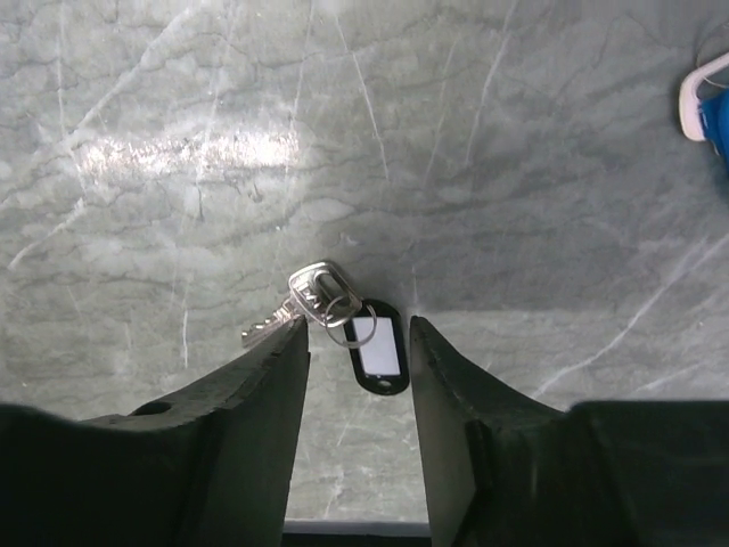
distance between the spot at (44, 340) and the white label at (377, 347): 135 mm
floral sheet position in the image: not in this picture
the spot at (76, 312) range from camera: 170 mm
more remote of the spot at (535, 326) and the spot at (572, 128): the spot at (535, 326)
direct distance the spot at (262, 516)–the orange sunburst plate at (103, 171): not in the image
